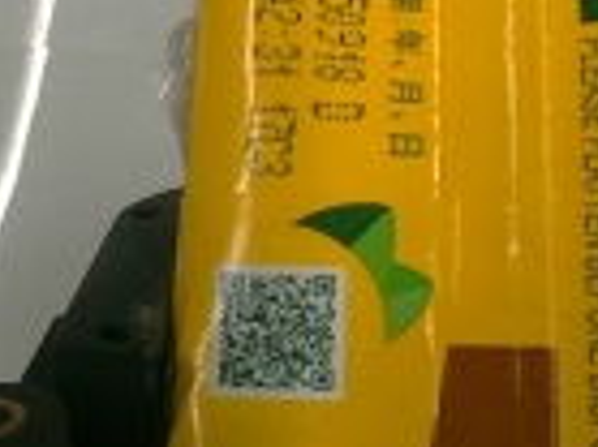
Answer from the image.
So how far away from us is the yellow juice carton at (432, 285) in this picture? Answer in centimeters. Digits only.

7.5

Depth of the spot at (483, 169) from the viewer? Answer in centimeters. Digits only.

7.7

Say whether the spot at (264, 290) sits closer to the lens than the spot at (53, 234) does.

yes

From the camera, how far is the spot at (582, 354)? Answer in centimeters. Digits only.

7.5

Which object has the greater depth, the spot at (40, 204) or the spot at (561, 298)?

spot at (40, 204)

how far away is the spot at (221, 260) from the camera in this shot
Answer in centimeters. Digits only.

7.6

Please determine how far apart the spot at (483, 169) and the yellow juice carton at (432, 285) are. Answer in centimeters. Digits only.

1.1

